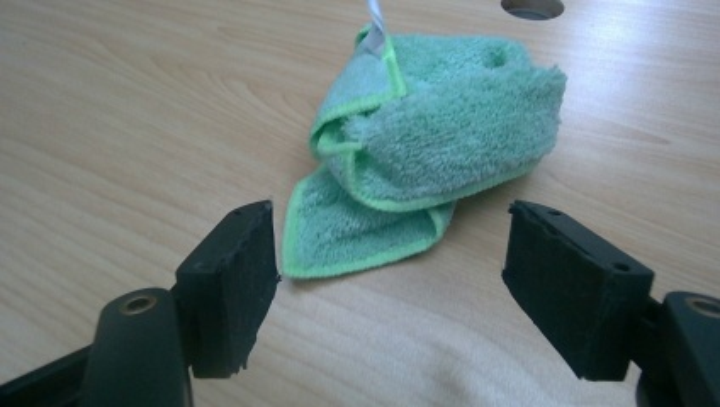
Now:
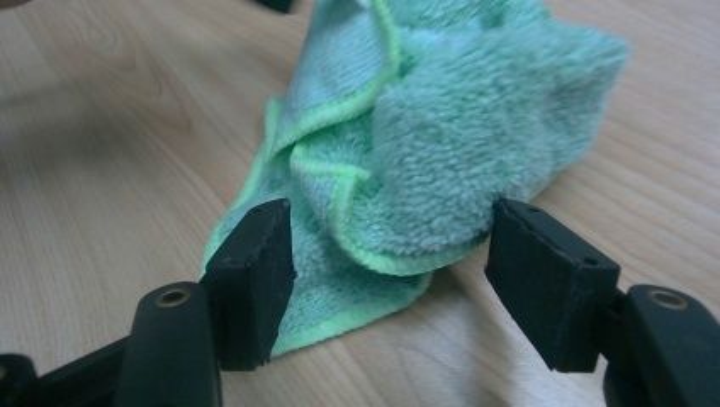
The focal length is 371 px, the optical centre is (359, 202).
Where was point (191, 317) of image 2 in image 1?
on the gripper
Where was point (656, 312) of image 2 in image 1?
on the gripper
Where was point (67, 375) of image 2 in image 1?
on the gripper
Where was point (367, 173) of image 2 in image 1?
moved
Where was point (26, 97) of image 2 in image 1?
out of view
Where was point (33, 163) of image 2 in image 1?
out of view
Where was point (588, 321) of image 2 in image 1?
on the gripper
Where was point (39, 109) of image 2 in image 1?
out of view
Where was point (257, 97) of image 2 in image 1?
out of view
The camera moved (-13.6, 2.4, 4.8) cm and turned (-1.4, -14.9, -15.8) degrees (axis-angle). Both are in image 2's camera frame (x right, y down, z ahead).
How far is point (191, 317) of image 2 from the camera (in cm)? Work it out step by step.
Match in image 1: it moves with the camera, so can't triangulate
Depth by eye ≈ 5.9 cm
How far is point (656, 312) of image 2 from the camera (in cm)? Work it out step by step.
Match in image 1: it moves with the camera, so can't triangulate
Depth by eye ≈ 5.8 cm
